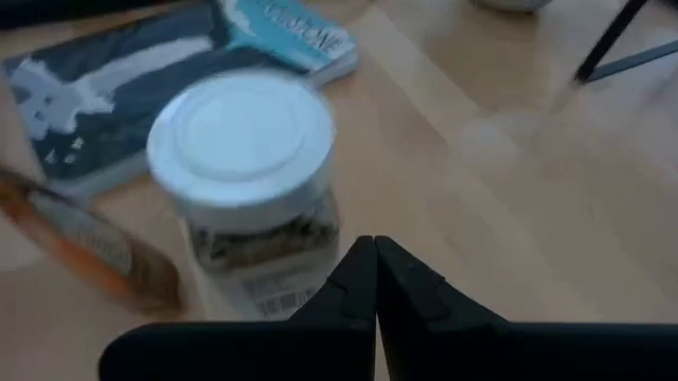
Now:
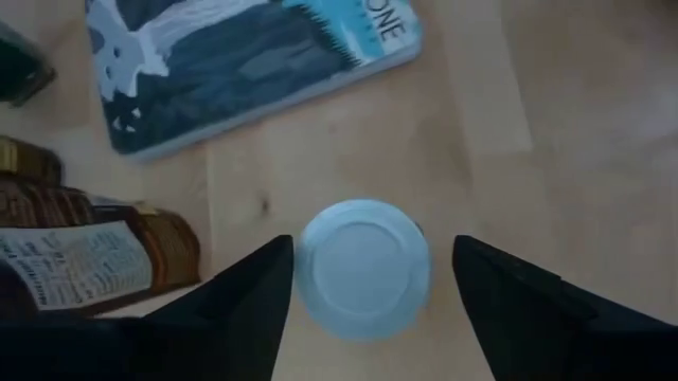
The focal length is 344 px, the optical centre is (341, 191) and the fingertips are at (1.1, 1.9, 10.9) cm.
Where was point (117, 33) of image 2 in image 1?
[48, 87]
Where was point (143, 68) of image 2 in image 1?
[83, 108]
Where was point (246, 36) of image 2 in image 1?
[196, 72]
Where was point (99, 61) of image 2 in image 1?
[25, 109]
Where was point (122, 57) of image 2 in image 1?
[55, 104]
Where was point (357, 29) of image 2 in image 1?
[301, 49]
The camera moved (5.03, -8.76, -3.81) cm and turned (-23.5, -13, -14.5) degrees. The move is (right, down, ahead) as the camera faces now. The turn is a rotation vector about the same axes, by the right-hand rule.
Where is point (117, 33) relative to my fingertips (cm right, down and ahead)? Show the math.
Match in image 1: (48, 87)
Lens distortion: small
Corrected for the turn = (48, 87) rotated by (23.5, 13, 14.5) degrees = (160, -141)
Parallax in y = -141 - 33 = -174 px
Pixels from centre = -141 - 191 = -332 px
Depth = (focal length × move down - pixels from centre × move ahead) / parallax = (344 × (-8.76) - (-332) × (-3.81)) / (-174) = (-3013.44 - 1264.92) / (-174) = -4278.36 / (-174) = 24.6 cm
Right of the camera ≈ -16.3 cm
Down from the camera ≈ -11.5 cm
From the fingertips = (right, down, depth) - fingertips = (-16.3, -11.5, 24.6) - (1.1, 1.9, 10.9) = (-17.4, -13.4, 13.7) cm
Between the fingers? no
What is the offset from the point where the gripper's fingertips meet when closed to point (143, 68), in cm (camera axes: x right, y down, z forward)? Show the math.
Match in image 1: (83, 108)
Lens distortion: small
Corrected for the turn = (83, 108) rotated by (23.5, 13, 14.5) degrees = (193, -106)
Parallax in y = -106 - 68 = -174 px
Pixels from centre = -106 - 191 = -297 px
Depth = (focal length × move down - pixels from centre × move ahead) / parallax = (344 × (-8.76) - (-297) × (-3.81)) / (-174) = (-3013.44 - 1131.57) / (-174) = -4145.01 / (-174) = 23.8 cm
Right of the camera ≈ -13.8 cm
Down from the camera ≈ -8.7 cm
From the fingertips = (right, down, depth) - fingertips = (-13.8, -8.7, 23.8) - (1.1, 1.9, 10.9) = (-14.9, -10.6, 12.9) cm
Between the fingers? no
